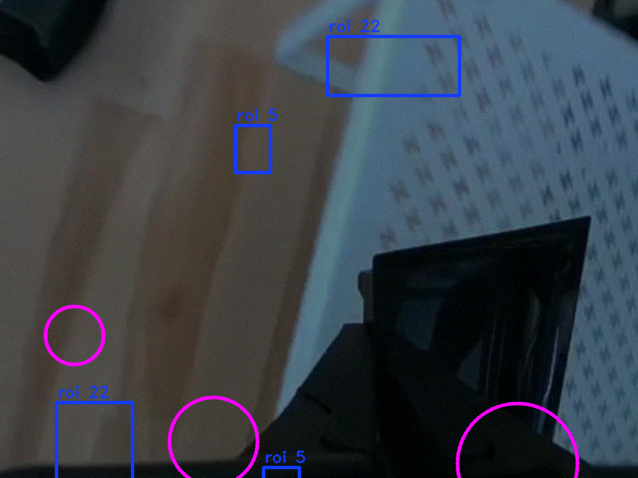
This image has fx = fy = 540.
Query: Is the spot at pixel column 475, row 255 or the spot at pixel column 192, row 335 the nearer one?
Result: The spot at pixel column 475, row 255.
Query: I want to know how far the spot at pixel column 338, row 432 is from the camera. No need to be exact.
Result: 0.06 m.
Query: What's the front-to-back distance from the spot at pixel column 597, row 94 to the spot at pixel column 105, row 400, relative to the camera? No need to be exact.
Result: 0.09 m.
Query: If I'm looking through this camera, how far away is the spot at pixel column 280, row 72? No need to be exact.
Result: 0.32 m.
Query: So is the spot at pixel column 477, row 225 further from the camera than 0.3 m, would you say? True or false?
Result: False.
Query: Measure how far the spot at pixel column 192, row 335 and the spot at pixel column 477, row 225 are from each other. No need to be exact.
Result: 0.19 m.
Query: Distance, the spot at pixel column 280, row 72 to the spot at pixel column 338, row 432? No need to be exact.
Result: 0.28 m.
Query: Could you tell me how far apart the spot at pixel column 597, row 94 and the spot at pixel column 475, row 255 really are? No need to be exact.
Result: 0.12 m.
